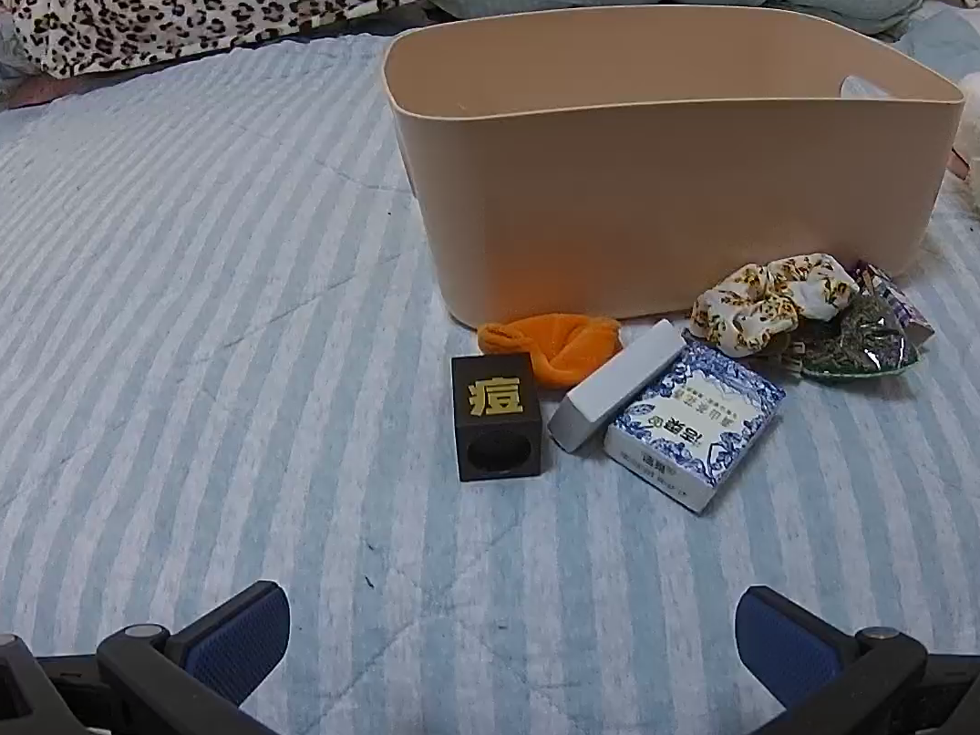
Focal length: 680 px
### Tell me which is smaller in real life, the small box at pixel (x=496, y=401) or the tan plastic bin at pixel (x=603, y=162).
small box

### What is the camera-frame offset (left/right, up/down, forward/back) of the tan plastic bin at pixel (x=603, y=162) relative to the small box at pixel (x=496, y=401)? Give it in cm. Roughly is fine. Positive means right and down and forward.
4, -9, 0

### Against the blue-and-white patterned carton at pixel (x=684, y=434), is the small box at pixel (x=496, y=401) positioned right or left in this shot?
left

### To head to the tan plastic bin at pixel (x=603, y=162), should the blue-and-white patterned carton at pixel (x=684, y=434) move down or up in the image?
up

